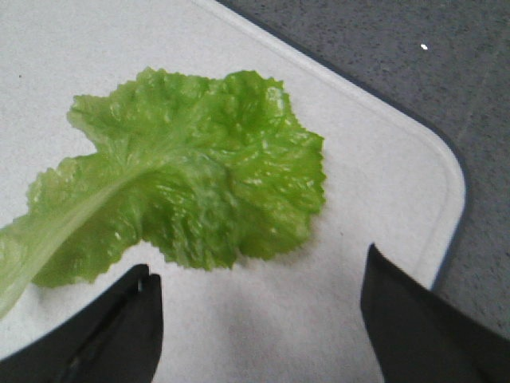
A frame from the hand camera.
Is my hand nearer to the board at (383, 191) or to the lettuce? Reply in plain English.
Closer one's the lettuce.

